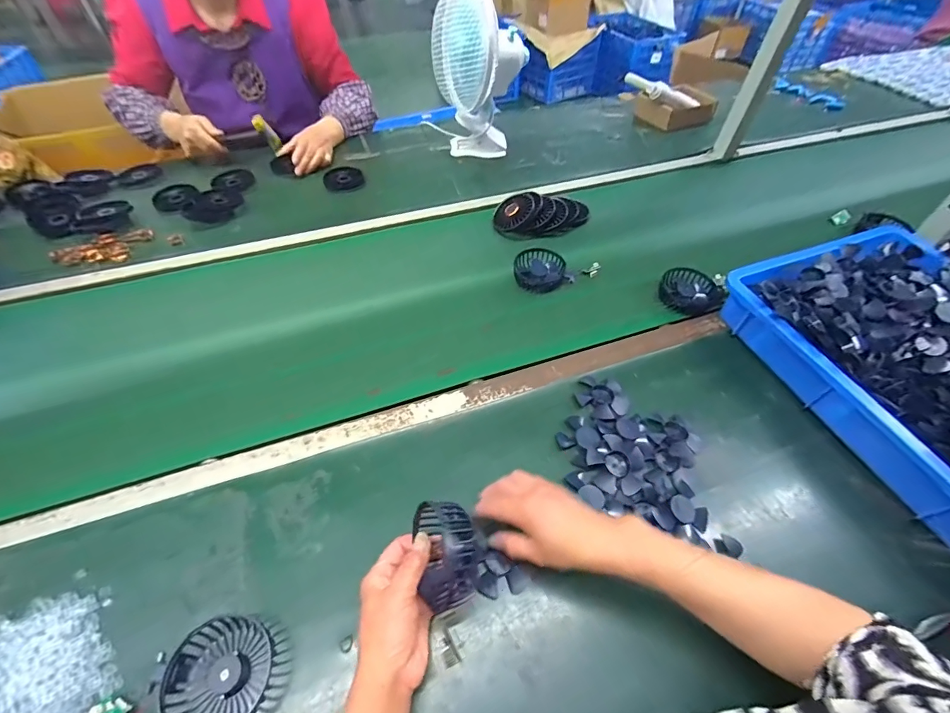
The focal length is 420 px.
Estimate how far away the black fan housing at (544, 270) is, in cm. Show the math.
Edge pixels: (512, 269), (566, 269)
Actual span ~ 9.4 cm
Span in the image = 566 - 512 = 54 px
Distance from the camera = focal length * actual span / span in the image = 420 * 9.4 / 54 = 73.1 cm
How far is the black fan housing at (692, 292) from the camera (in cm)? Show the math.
Edge pixels: (657, 293), (727, 293)
Actual span ~ 11.8 cm
Span in the image = 727 - 657 = 70 px
Distance from the camera = focal length * actual span / span in the image = 420 * 11.8 / 70 = 70.8 cm
